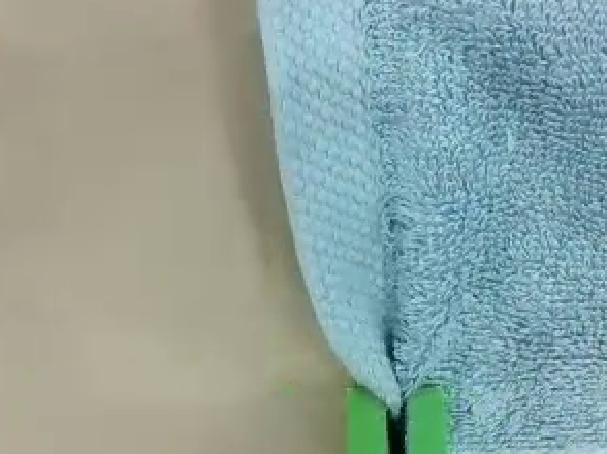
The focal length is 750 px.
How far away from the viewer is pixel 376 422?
0.438 feet

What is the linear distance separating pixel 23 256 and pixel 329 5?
8.2 centimetres

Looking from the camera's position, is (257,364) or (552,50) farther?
(257,364)

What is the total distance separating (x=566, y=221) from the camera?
13.5cm

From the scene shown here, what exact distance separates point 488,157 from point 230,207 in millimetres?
49

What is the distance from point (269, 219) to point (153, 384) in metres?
0.05

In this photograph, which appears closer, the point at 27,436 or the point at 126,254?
the point at 126,254

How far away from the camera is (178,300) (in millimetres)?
152

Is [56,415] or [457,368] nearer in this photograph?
[457,368]

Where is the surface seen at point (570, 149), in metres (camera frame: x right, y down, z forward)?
(0.049, -0.014, 0.131)

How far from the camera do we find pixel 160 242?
14.7 cm

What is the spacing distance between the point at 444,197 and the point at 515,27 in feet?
0.11

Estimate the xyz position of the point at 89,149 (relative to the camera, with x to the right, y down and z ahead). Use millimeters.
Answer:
(-42, -15, 142)

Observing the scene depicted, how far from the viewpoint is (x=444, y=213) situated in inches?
5.36

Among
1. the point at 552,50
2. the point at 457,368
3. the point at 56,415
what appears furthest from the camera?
the point at 56,415

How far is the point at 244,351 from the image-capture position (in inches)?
6.07

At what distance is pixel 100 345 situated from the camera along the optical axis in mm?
158

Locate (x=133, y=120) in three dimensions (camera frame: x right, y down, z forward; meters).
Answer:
(-0.032, -0.020, 0.139)

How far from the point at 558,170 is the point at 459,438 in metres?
0.06

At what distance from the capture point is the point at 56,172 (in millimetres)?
144

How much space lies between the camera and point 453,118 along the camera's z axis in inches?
5.14

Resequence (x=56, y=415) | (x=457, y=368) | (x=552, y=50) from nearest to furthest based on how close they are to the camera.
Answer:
(x=552, y=50) < (x=457, y=368) < (x=56, y=415)

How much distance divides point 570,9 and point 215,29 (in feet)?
0.21
